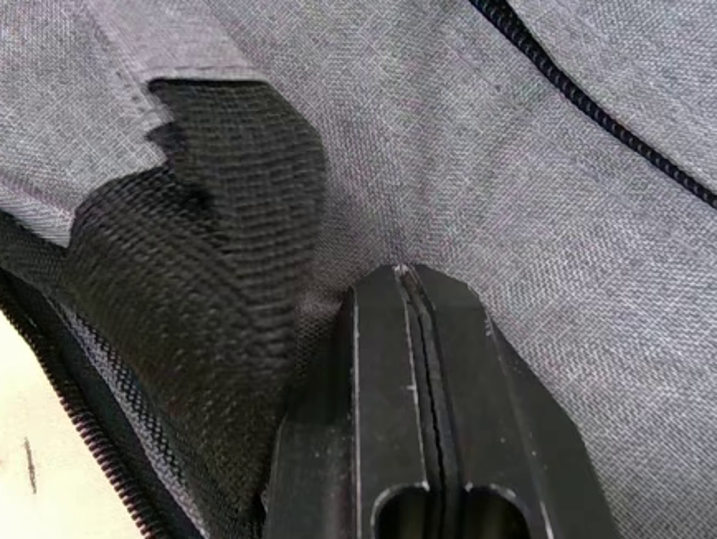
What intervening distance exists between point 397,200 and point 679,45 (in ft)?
0.16

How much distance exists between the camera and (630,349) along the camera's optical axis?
90 mm

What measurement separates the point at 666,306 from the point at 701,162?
0.02 metres

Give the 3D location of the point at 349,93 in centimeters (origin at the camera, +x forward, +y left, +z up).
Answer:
(10.5, 0.2, 2.9)

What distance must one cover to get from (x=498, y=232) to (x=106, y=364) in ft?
0.20

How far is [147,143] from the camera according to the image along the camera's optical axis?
0.280 feet

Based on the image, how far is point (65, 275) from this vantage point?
85mm

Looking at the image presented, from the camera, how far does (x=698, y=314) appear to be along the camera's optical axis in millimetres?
90

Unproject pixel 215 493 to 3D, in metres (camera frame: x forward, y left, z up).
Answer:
(0.078, 0.017, -0.026)

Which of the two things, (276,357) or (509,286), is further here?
(509,286)

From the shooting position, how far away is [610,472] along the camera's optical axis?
0.09 meters

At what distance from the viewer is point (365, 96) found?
105mm

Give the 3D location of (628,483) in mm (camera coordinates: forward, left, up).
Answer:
(86, -35, -27)

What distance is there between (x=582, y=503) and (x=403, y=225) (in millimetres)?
52

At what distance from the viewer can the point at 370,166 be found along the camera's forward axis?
103 millimetres

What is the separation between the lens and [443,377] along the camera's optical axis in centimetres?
6.9

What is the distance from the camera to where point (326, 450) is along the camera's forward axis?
6.4 cm

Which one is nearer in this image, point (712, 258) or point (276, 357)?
point (276, 357)

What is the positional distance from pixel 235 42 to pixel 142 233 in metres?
0.04

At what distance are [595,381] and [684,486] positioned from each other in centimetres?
1.6

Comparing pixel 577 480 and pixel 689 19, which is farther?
pixel 689 19
